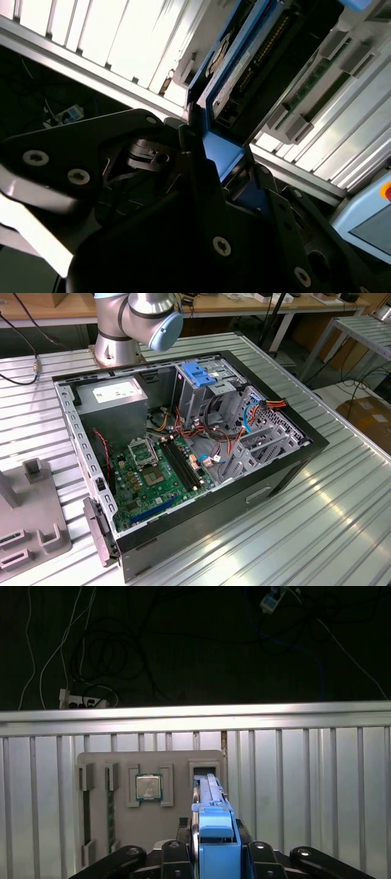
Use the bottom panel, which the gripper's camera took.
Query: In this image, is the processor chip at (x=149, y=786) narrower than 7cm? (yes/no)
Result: yes
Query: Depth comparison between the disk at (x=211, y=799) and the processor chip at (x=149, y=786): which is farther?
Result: The processor chip is deeper.
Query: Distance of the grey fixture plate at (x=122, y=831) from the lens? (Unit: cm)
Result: Maybe 34.4cm.
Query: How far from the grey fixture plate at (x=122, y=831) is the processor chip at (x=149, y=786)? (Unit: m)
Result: Straight line: 0.079m.
